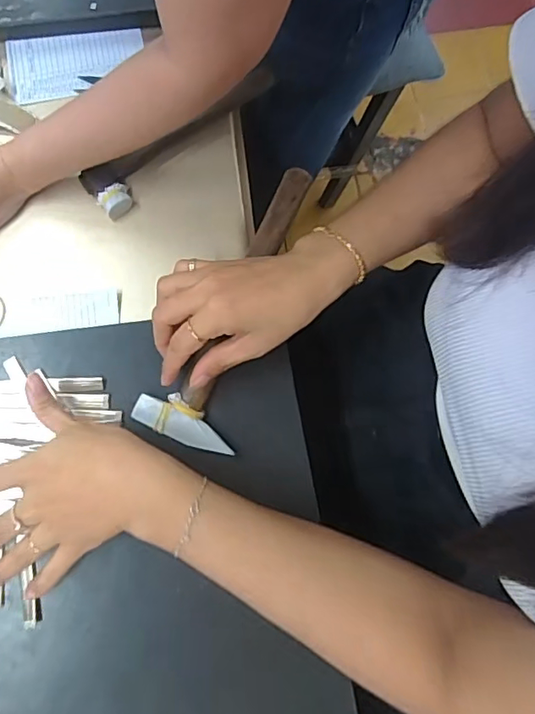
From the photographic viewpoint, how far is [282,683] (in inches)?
16.78

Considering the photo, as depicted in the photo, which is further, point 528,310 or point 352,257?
point 352,257

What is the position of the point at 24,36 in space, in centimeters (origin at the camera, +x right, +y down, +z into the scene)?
(-25.1, -33.3, 47.2)

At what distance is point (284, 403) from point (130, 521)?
15.3cm

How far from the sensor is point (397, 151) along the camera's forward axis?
1.30 meters

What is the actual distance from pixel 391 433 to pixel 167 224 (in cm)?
27.1

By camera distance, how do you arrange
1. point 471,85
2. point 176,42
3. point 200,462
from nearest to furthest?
1. point 176,42
2. point 200,462
3. point 471,85

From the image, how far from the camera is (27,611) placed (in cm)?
39.3

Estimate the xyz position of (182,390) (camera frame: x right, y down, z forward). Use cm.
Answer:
(-6.9, 2.3, 42.0)

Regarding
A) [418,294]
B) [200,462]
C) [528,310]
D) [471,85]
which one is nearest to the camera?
[528,310]

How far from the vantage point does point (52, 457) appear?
0.36m

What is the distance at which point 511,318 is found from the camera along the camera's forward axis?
280 millimetres

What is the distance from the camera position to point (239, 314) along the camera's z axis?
1.201 feet

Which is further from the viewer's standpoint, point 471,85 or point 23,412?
point 471,85

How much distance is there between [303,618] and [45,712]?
20.5 cm

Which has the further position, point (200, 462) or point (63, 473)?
point (200, 462)

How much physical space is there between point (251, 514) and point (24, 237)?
1.002ft

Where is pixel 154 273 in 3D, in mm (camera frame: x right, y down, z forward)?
(-104, -79, 467)

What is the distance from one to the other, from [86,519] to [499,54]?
144.2cm

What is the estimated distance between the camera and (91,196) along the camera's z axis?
460mm

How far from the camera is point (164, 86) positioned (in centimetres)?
34.3

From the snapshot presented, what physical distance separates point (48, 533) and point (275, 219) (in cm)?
29.6

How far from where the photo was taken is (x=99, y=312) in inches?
17.93
